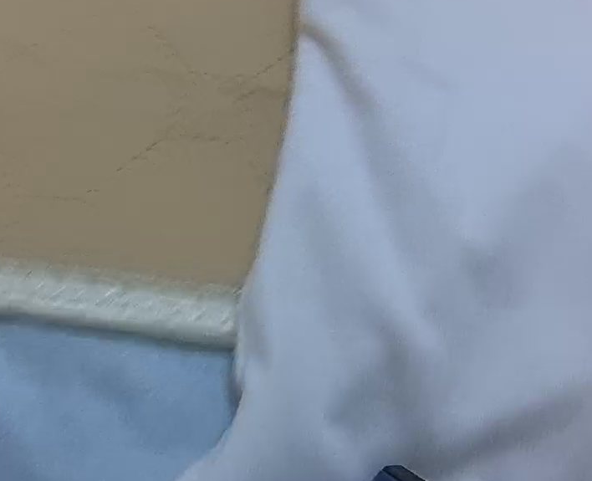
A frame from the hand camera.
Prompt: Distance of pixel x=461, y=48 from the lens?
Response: 18.7 centimeters

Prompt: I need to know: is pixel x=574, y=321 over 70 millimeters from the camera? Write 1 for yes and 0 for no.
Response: 1

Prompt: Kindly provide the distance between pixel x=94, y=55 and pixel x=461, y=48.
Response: 11.6 centimeters

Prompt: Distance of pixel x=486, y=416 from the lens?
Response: 15.3 centimeters

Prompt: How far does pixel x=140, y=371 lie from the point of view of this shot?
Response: 15.7 centimeters

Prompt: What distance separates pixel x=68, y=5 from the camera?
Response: 20.2 centimeters

